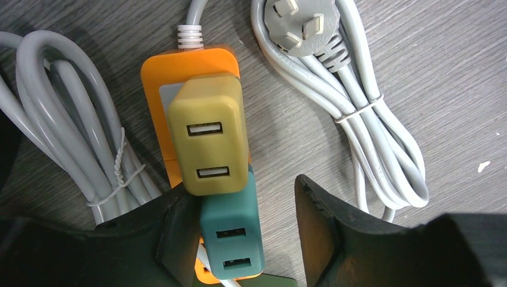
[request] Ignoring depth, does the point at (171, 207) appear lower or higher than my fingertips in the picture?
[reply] lower
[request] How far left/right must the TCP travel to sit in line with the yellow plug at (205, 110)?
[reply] 14 mm left
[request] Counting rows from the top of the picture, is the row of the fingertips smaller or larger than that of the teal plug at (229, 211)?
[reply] smaller
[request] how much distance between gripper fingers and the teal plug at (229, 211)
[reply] 45 mm
